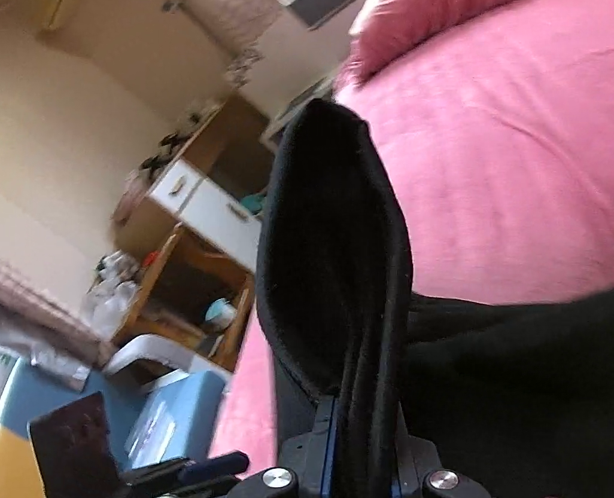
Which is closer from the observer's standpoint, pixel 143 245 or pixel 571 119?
pixel 571 119

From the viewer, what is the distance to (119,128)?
2094 millimetres

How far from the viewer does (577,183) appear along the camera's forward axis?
28.6 cm

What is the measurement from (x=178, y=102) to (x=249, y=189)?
0.790 meters

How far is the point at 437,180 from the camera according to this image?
18.08 inches

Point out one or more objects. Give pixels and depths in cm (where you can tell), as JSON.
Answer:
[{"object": "black pants", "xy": [570, 389]}, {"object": "blue box", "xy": [175, 419], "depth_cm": 97.3}]

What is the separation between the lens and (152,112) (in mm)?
2315

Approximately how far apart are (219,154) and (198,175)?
0.463m

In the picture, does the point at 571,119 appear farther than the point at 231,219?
No

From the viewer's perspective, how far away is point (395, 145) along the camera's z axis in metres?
0.617

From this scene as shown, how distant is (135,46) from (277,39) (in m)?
1.003

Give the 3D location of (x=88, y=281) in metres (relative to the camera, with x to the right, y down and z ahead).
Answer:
(-1.114, 0.117, 1.652)

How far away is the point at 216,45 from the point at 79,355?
1.763 m

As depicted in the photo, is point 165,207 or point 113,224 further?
point 113,224

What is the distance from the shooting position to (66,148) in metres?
1.785

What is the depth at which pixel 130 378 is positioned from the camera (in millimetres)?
1362

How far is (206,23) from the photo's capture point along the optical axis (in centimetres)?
180.7

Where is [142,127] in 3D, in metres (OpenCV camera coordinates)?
(-1.105, -0.837, 2.227)
